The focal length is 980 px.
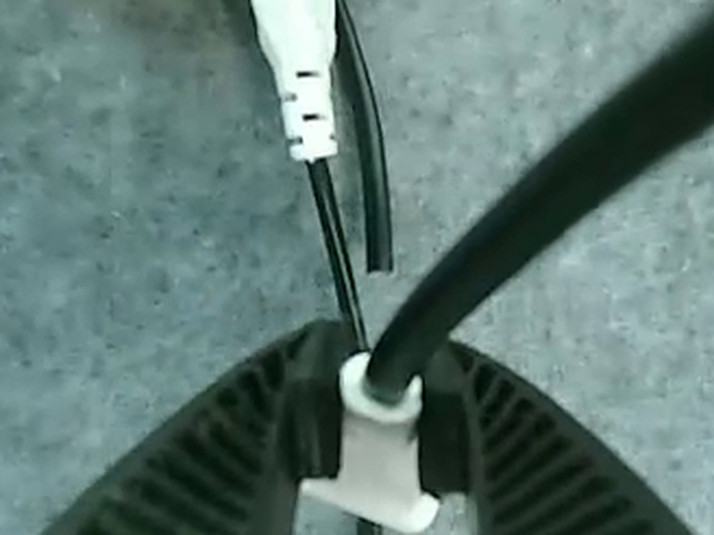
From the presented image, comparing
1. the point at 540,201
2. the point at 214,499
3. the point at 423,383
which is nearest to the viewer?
the point at 540,201

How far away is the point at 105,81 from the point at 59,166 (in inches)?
0.71

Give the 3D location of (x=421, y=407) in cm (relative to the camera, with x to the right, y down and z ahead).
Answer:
(0.8, 1.7, 11.9)

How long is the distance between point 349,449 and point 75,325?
0.081 meters

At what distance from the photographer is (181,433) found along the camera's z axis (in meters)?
0.107

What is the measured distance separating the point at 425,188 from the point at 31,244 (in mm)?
74

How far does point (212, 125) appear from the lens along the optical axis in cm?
18.2

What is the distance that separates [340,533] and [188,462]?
87mm

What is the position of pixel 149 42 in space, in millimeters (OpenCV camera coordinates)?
(-38, -42, 183)

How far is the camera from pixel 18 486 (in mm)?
194

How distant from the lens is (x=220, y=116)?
0.182 m

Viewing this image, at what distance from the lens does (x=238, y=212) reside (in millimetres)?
183

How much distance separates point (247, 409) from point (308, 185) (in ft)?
0.243

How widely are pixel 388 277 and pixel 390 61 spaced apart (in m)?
0.039

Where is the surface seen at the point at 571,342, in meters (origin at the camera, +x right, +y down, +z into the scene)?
(0.038, 0.014, 0.175)

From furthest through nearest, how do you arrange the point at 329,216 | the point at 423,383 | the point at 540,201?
the point at 329,216, the point at 423,383, the point at 540,201

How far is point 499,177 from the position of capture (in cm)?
17.5

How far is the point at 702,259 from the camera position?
170 mm

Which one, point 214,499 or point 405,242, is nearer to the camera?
point 214,499

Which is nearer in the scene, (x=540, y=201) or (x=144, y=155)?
(x=540, y=201)

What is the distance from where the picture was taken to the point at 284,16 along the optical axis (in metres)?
0.156

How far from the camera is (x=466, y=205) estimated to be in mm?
176

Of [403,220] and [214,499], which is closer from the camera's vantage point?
[214,499]
